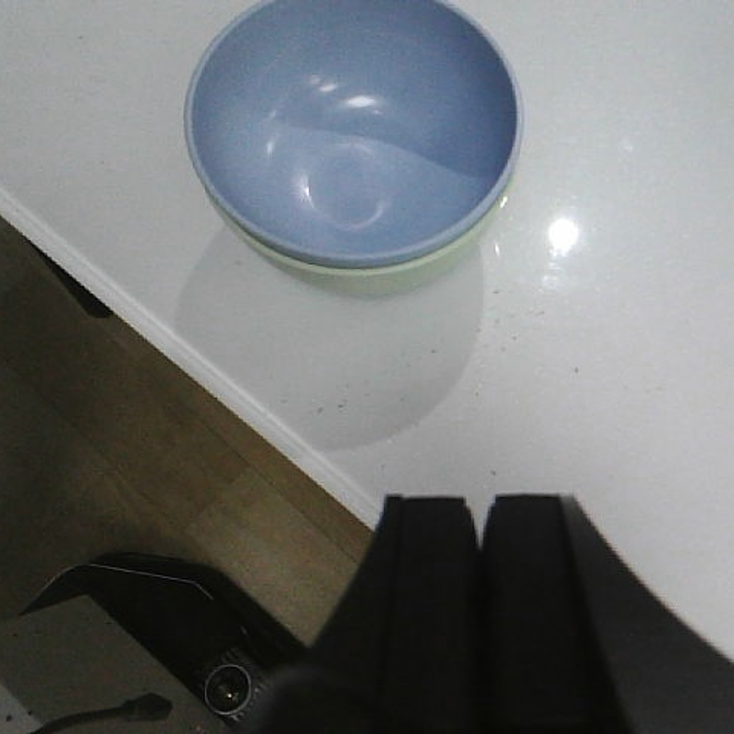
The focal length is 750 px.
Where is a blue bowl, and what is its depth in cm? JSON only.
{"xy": [354, 126], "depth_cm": 36.1}
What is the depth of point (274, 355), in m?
0.339
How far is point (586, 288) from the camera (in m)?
0.359
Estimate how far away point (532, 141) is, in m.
0.393
